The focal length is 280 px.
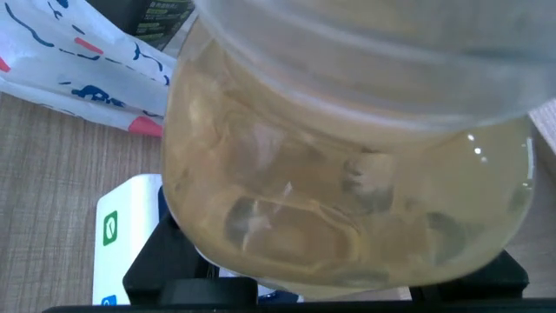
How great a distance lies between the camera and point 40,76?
16.2 centimetres

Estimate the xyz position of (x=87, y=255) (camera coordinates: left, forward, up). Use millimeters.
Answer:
(117, 175, -61)

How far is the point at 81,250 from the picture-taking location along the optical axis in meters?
0.174

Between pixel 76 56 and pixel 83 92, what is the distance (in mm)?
26

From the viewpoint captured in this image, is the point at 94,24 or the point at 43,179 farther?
the point at 43,179

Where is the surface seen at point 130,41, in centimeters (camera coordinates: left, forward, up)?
(7.4, 14.4, 5.9)

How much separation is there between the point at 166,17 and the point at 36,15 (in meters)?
0.076

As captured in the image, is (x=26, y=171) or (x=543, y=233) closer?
(x=26, y=171)

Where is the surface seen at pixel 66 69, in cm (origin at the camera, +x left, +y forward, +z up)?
(12.2, 16.4, 5.1)

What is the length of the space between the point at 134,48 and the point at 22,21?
5.7 cm

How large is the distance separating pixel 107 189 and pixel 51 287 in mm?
67

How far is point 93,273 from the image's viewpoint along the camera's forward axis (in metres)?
0.173

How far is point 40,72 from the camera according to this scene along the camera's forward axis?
0.161 meters

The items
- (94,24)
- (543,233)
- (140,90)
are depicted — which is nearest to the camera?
(94,24)

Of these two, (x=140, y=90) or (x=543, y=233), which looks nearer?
(x=140, y=90)

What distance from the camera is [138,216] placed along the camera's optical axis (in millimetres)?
162

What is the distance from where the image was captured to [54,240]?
0.547ft

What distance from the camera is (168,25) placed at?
208 mm

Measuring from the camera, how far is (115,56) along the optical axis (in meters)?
0.151

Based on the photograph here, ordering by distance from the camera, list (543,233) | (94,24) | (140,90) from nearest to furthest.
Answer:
(94,24)
(140,90)
(543,233)

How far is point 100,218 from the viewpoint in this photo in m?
0.180

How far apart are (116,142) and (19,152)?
0.190 feet

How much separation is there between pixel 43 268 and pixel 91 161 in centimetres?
7.4
